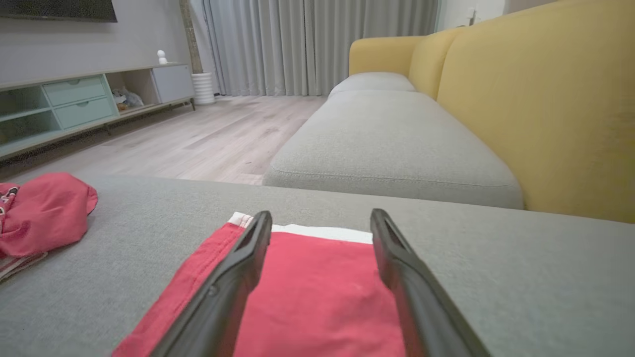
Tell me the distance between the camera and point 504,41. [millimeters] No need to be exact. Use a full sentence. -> The scene depth at point 504,41 is 657 mm.
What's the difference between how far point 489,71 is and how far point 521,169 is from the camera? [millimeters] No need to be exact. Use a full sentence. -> Point 489,71 sits deeper in the scene than point 521,169, by 200 mm.
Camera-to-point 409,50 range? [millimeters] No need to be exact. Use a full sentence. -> The distance from the camera to point 409,50 is 2250 mm.
